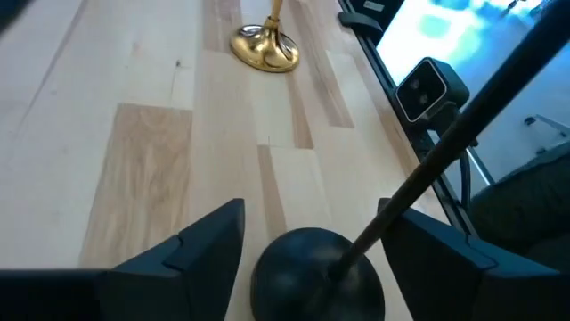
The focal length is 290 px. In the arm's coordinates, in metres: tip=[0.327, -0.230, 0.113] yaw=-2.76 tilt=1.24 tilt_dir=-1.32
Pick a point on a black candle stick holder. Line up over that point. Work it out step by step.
Black candle stick holder: at (316, 273)
Spot straight below the gripper: (260, 294)
Offset right in the picture ≈ 0.026 m
Offset up in the picture ≈ 0.009 m
Picture right, in the arm's axes = (cos(yaw), sin(yaw)) = (cos(-2.76), sin(-2.76)) = (-0.928, -0.372)
Picture up, in the arm's axes = (-sin(yaw), cos(yaw)) = (0.372, -0.928)
Move = offset right * picture right + offset up * picture up = 0.026 * (-0.928, -0.372) + 0.009 * (0.372, -0.928) = (-0.021, -0.018) m
New position = tip + move = (0.327, -0.230) + (-0.021, -0.018) = (0.306, -0.248) m
Length of the move = sqrt((-0.021)^2 + (-0.018)^2) = 0.028 m
Already lined up (within 0.02 m)? 0.028 >= 0.02, so no
